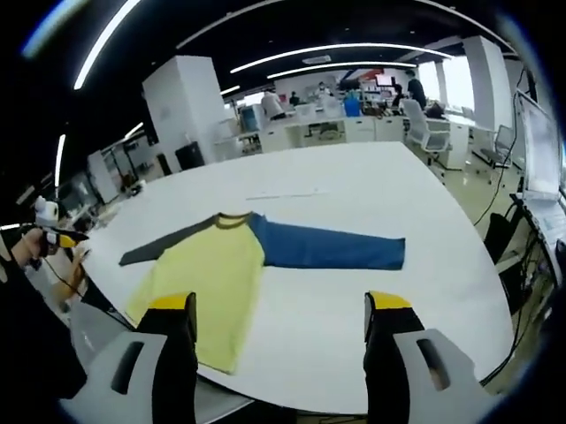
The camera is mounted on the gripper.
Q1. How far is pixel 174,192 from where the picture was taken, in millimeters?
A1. The camera is 1045 mm from pixel 174,192.

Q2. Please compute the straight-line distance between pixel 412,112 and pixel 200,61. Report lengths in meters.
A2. Close to 3.496 m.

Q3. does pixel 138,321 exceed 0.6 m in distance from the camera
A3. No.

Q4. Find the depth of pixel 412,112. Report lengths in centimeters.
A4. The camera is 151.2 cm from pixel 412,112.

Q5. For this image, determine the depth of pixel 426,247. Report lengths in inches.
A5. About 12.2 in from the camera.

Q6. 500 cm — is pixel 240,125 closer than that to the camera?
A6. Yes.

